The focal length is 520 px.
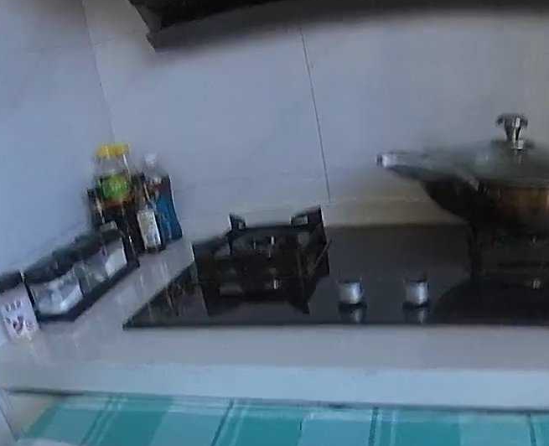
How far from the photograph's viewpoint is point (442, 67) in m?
0.962

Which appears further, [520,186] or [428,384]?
[520,186]

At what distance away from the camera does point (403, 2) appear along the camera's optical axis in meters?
0.867

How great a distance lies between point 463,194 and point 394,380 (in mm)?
272

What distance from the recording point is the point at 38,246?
90.9 cm

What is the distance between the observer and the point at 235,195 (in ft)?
3.789

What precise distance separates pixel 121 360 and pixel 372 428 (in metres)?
0.342

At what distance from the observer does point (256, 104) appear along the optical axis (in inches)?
42.73

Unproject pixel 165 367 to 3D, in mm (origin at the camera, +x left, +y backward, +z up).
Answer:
(136, -614, -178)

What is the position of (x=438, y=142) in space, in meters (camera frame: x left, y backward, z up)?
(-0.327, -1.005, 0.177)

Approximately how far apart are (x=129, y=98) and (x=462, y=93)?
28.23 inches

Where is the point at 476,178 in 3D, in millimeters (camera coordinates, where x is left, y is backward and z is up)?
(-251, -617, 67)

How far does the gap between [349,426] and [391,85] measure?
0.712 meters

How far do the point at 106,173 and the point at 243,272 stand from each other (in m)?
0.448

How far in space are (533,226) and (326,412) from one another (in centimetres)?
37.6

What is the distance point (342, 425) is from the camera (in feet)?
1.697

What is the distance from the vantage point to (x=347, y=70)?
1.018 metres

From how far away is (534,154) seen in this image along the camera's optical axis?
67.8 centimetres

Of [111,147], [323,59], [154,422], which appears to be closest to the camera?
[154,422]

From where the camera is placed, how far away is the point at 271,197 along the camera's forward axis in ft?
3.723

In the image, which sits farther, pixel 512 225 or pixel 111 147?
pixel 111 147

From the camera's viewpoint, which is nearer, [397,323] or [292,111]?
[397,323]

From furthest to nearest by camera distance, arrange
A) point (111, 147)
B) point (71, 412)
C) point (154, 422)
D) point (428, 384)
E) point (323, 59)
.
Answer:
point (111, 147) → point (323, 59) → point (71, 412) → point (154, 422) → point (428, 384)
